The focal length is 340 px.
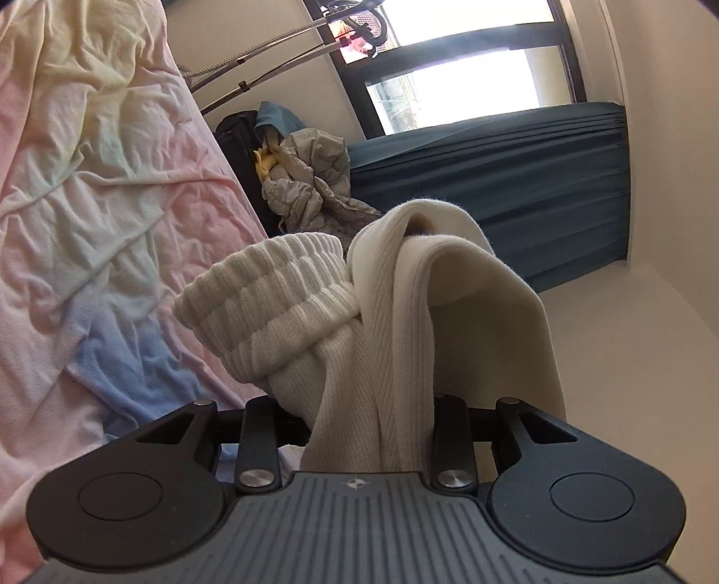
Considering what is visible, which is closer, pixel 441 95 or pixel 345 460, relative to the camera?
pixel 345 460

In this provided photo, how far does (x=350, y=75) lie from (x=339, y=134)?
325mm

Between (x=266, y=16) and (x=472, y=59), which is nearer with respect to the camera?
(x=266, y=16)

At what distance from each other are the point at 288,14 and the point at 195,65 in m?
0.495

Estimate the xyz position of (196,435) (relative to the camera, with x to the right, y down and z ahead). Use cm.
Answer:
(-4.0, 3.4, 7.4)

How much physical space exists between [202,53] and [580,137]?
6.574ft

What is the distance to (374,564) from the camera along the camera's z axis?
4.0 cm

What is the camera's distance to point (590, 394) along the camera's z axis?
136.2cm

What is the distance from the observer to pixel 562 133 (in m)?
1.405

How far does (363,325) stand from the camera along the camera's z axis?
98 mm

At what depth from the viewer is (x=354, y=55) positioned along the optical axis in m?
1.372

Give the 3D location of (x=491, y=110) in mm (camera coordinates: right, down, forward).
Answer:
(759, -1058, 1556)

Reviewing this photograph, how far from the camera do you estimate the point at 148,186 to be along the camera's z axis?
0.291m

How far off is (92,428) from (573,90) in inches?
93.14

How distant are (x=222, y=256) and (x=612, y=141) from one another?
7.051ft

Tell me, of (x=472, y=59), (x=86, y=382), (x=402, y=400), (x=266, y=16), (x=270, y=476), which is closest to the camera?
(x=270, y=476)

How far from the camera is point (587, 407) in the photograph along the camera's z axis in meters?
1.326

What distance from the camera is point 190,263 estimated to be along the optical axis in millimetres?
363

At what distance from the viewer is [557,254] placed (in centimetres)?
187.2

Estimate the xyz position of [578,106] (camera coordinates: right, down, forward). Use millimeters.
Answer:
(1196, -1042, 1293)

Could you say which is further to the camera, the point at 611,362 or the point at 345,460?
the point at 611,362

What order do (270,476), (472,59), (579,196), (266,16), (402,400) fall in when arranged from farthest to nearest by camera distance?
(579,196)
(472,59)
(266,16)
(402,400)
(270,476)

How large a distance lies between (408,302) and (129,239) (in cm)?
28.1
